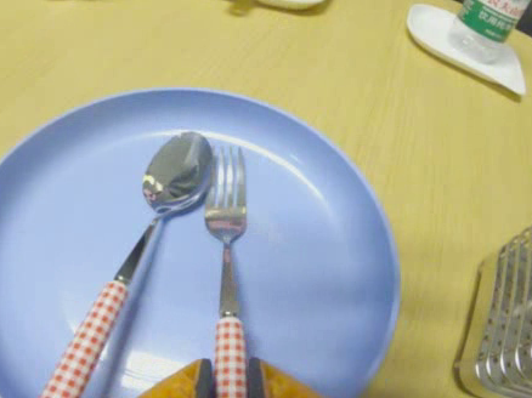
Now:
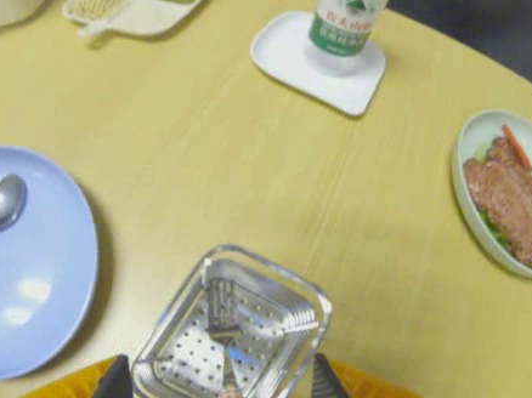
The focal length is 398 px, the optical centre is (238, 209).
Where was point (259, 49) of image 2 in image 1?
[415, 30]
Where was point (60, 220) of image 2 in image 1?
[280, 191]
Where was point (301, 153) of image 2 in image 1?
[496, 128]
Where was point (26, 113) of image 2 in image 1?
[171, 71]
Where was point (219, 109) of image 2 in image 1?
[406, 81]
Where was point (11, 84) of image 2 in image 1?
[135, 42]
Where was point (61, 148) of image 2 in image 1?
hidden
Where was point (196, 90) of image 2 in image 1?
[374, 61]
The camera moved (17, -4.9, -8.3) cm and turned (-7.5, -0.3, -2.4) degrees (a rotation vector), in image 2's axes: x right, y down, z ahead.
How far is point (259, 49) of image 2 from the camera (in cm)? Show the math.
Same point in image 1: (415, 30)
Lens distortion: too large to triangulate
Depth ≈ 39.8 cm
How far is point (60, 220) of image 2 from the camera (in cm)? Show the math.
Same point in image 1: (280, 191)
Lens distortion: too large to triangulate
Depth ≈ 29.9 cm
